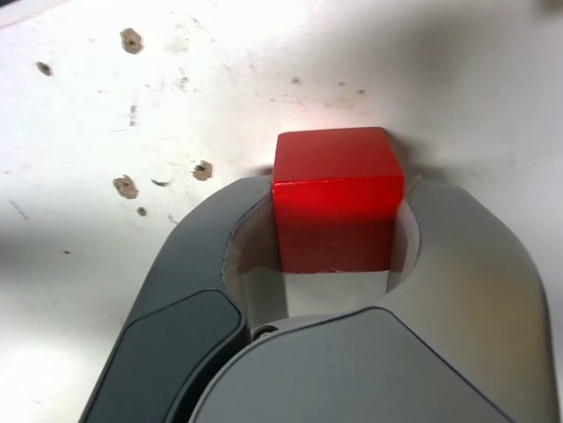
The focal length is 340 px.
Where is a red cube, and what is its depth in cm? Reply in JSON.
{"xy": [336, 198], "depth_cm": 10.2}
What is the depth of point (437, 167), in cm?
14.1
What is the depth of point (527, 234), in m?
0.156
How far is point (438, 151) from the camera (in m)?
0.137
